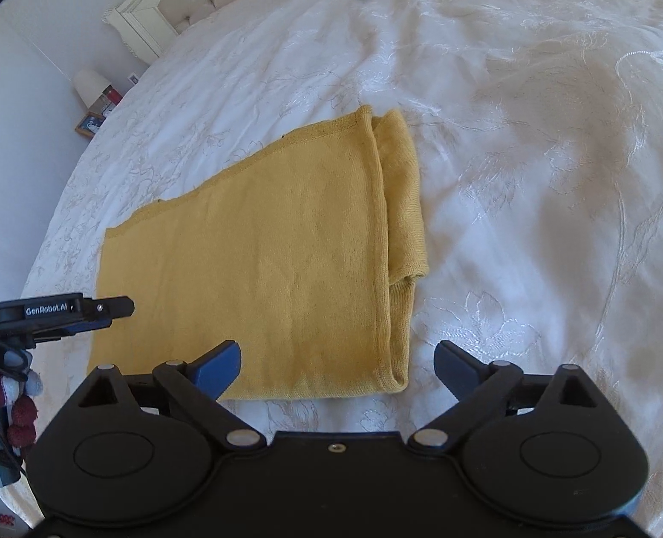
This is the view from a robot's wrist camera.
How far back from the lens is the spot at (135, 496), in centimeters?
around 3.4 centimeters

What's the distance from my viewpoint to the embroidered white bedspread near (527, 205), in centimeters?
around 17.1 centimeters

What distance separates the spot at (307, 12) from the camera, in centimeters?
around 54.9 centimeters

